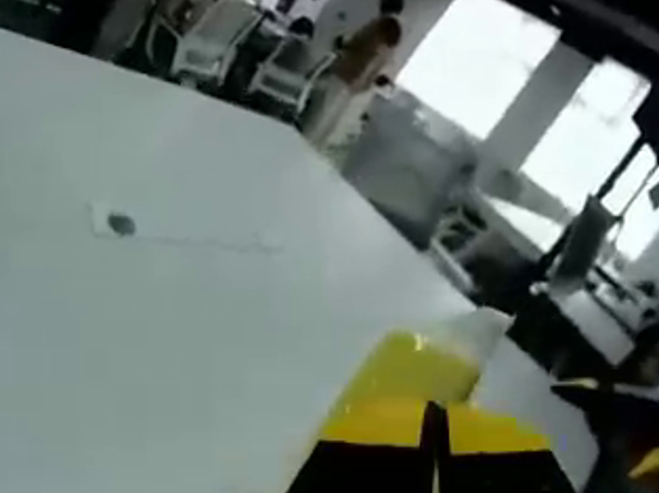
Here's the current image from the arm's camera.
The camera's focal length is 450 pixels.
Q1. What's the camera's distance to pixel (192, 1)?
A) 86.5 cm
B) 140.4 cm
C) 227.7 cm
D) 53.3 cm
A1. C) 227.7 cm

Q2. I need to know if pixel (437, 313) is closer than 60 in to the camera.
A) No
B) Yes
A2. B) Yes

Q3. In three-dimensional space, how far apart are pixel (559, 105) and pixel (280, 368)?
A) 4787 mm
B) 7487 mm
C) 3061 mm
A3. A) 4787 mm

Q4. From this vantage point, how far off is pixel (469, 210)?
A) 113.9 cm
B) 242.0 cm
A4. B) 242.0 cm

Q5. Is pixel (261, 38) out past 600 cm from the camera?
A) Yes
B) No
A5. B) No

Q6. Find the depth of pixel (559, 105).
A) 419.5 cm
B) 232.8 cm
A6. A) 419.5 cm

